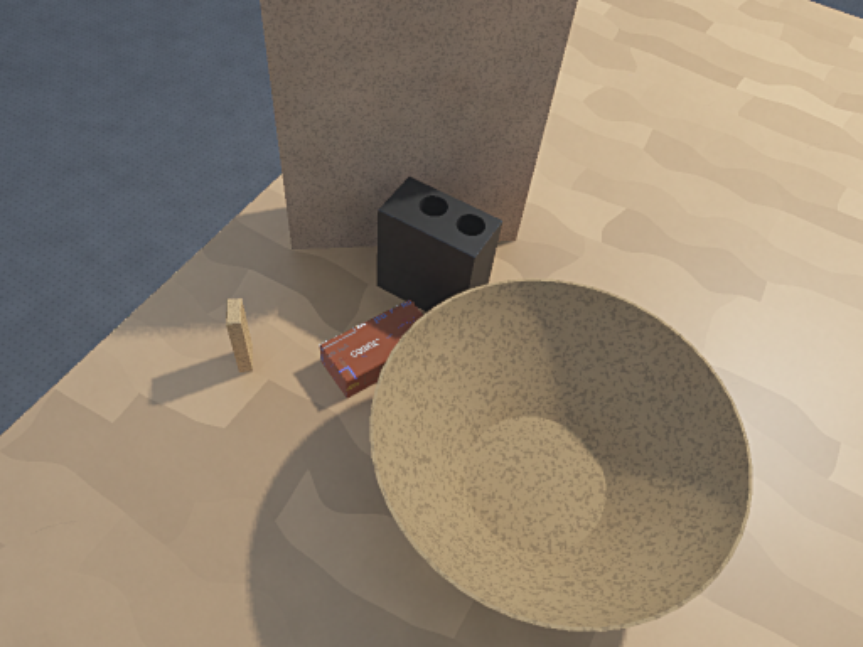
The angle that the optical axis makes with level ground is 55°.
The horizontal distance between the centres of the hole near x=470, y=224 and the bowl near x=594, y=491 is 15 cm.
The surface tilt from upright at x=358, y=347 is 90°.
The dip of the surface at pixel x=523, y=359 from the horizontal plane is 48°.
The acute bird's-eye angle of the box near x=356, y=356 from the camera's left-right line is 35°.
